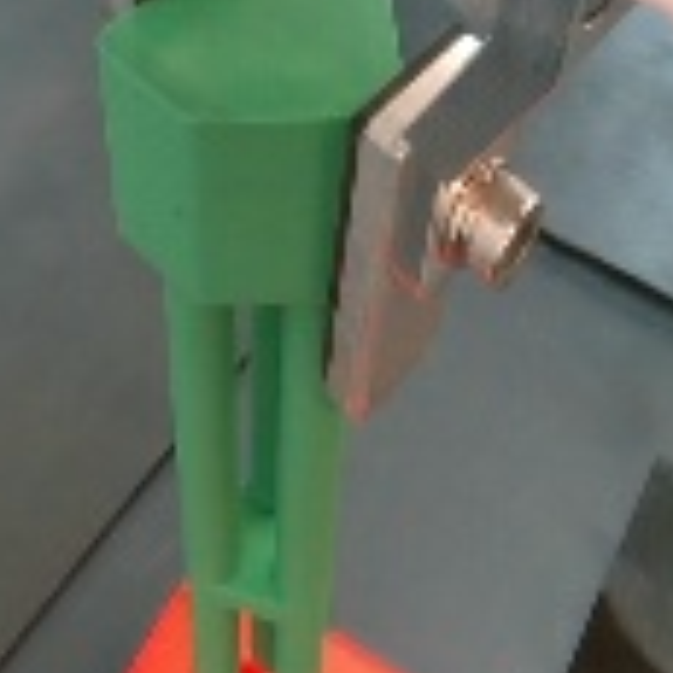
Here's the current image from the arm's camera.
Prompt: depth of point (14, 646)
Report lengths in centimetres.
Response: Roughly 40.4 cm

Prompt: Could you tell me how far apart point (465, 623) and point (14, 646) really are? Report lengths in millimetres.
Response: Roughly 212 mm

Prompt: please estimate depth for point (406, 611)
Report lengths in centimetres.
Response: Roughly 44.0 cm

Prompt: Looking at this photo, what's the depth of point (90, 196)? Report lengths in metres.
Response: Roughly 0.455 m

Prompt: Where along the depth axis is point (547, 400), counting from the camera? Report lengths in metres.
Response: Roughly 0.524 m

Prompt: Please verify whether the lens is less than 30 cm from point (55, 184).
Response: No

